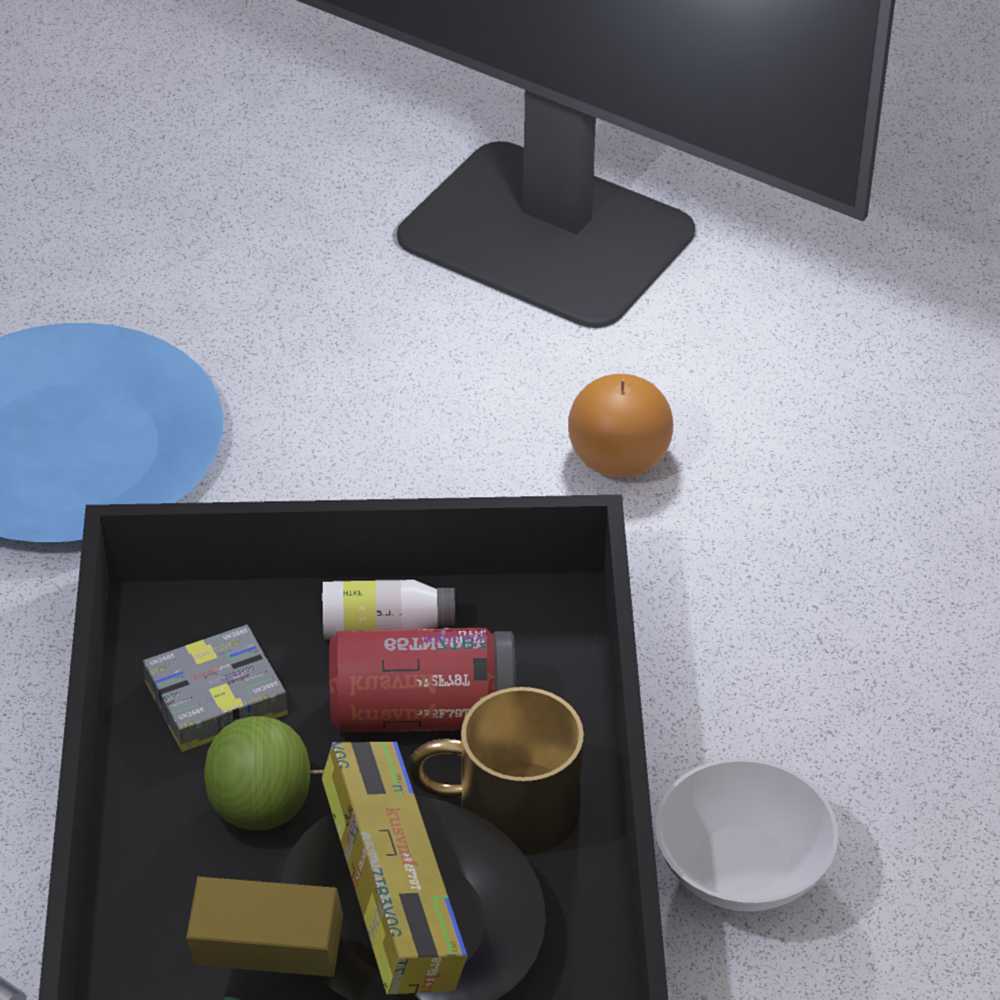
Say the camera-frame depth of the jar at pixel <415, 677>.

2.00 m

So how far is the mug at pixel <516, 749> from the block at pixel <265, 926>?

0.28 m

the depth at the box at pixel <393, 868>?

1.85 m

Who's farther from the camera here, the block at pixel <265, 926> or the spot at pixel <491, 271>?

the spot at pixel <491, 271>

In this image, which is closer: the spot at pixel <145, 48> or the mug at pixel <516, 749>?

the mug at pixel <516, 749>

